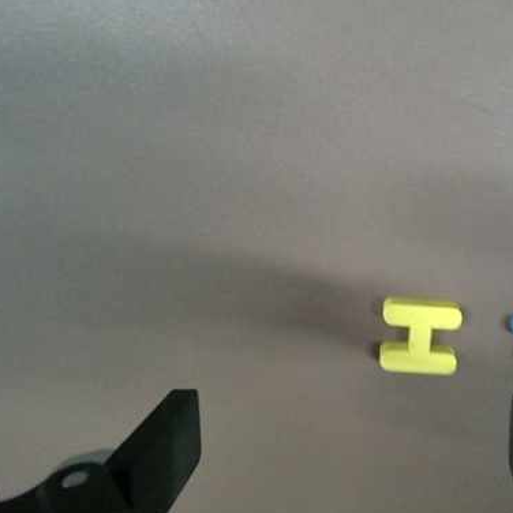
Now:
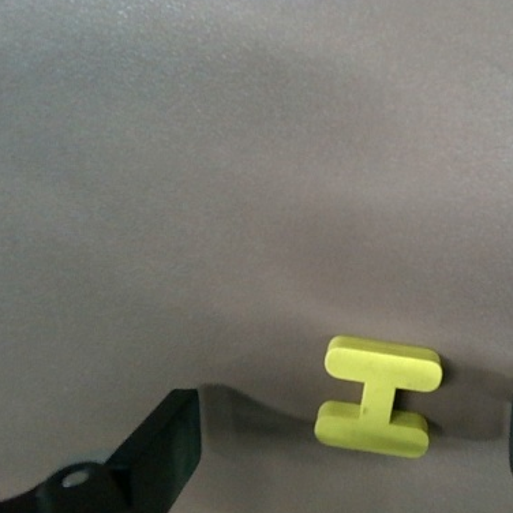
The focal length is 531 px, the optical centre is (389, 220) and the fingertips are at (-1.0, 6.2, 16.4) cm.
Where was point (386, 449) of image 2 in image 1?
[428, 370]
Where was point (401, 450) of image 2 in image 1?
[438, 370]
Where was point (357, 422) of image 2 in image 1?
[408, 353]
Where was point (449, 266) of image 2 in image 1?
[454, 241]
